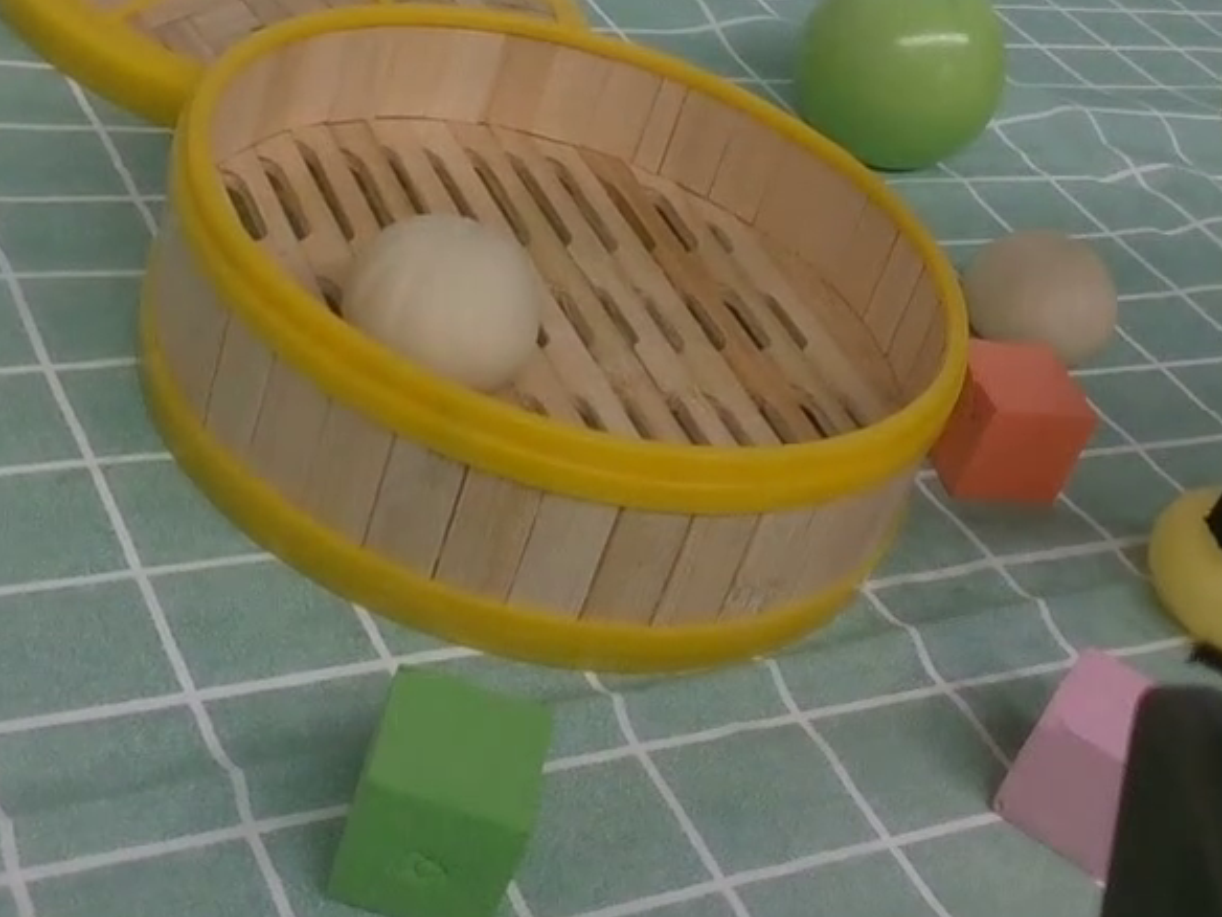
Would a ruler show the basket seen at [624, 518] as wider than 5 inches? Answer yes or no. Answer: Yes
